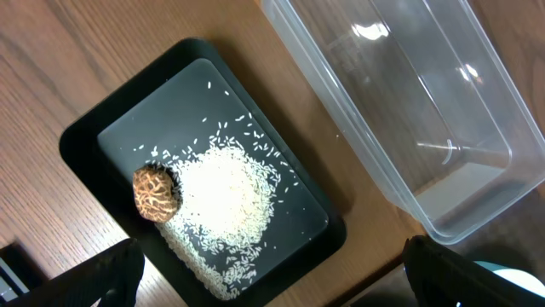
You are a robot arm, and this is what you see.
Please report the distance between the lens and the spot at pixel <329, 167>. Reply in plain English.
The depth of the spot at pixel <329, 167> is 33.3 centimeters.
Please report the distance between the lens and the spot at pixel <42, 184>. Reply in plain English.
The depth of the spot at pixel <42, 184> is 31.1 centimeters.
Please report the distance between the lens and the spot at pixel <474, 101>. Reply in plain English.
The depth of the spot at pixel <474, 101> is 27.9 centimeters.
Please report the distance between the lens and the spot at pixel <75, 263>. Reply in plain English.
The depth of the spot at pixel <75, 263> is 31.9 centimeters.
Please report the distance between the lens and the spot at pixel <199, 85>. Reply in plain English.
The depth of the spot at pixel <199, 85> is 31.3 centimeters.
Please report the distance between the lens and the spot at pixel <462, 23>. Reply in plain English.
The depth of the spot at pixel <462, 23> is 24.3 centimeters.
